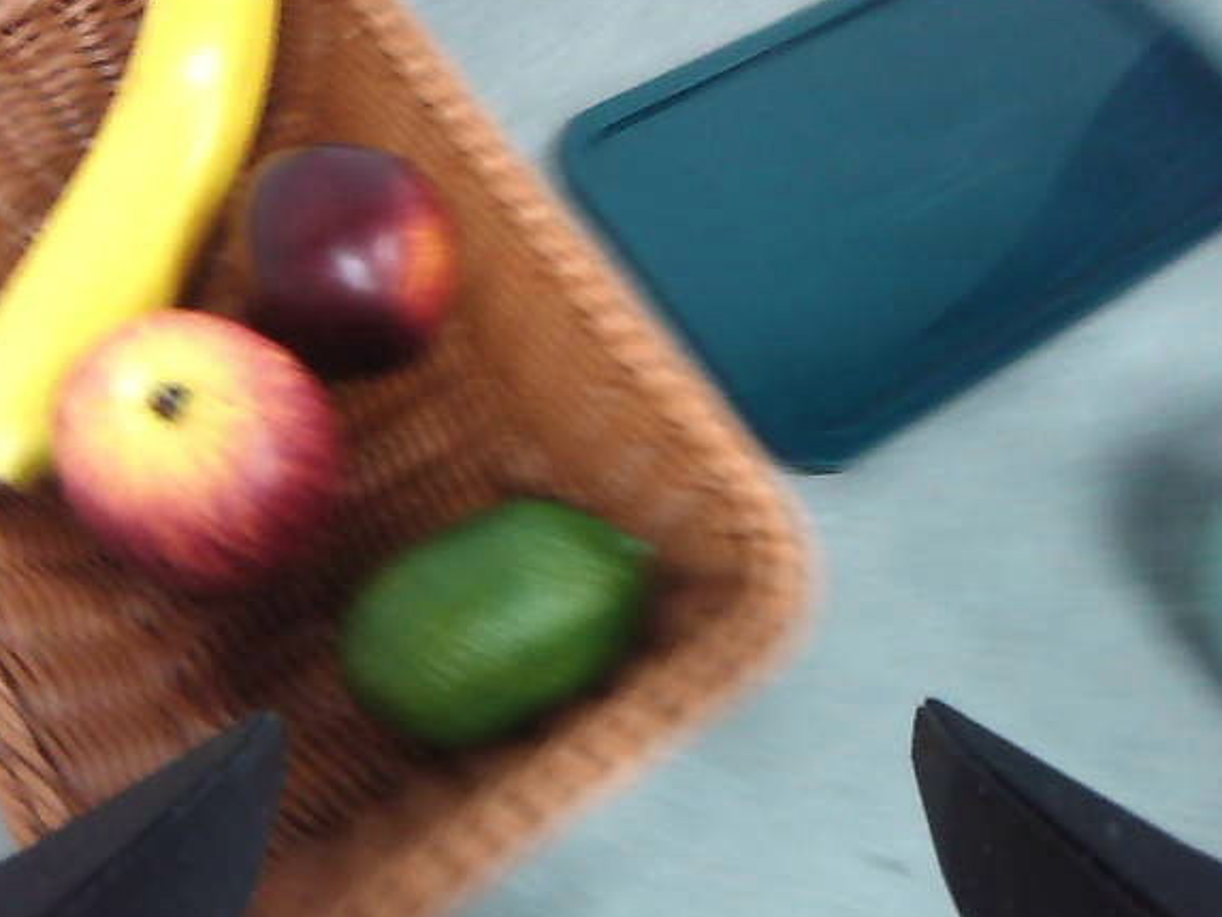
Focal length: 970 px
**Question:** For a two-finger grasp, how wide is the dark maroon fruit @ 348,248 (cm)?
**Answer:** 5.9 cm

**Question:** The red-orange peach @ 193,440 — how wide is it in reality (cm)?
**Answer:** 7.0 cm

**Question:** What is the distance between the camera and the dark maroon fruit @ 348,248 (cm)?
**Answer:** 28.0 cm

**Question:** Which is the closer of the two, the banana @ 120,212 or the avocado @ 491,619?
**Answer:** the avocado

